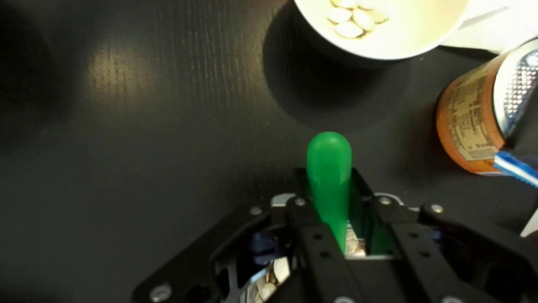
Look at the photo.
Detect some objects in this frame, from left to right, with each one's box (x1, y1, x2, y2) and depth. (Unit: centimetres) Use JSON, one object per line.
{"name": "white bowl", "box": [294, 0, 469, 60], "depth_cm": 21.2}
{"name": "white bean", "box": [327, 8, 352, 24], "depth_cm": 23.0}
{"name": "white bean", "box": [335, 21, 364, 38], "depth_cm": 23.1}
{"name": "white bean", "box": [353, 9, 375, 32], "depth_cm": 23.1}
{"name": "white bean", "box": [366, 10, 389, 24], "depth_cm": 23.2}
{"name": "orange can", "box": [436, 39, 538, 175], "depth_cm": 19.3}
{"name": "white paper napkin", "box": [442, 0, 538, 53], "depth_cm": 24.5}
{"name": "blue and white strip", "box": [494, 151, 538, 188], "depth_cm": 16.3}

